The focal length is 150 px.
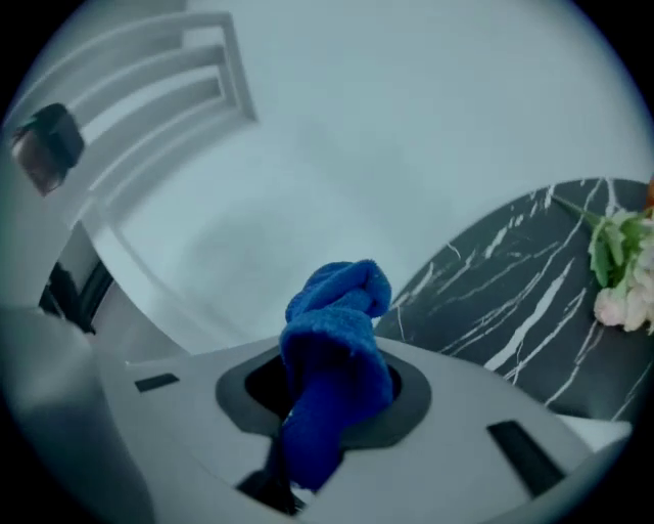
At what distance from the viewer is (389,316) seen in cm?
32.8

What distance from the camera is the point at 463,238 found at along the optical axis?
0.29m

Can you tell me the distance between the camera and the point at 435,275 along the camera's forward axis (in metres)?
0.30

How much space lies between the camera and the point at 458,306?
0.22 metres

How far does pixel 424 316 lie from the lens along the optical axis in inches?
10.26

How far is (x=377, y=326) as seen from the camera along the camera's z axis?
33.5 centimetres

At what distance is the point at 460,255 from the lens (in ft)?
0.90
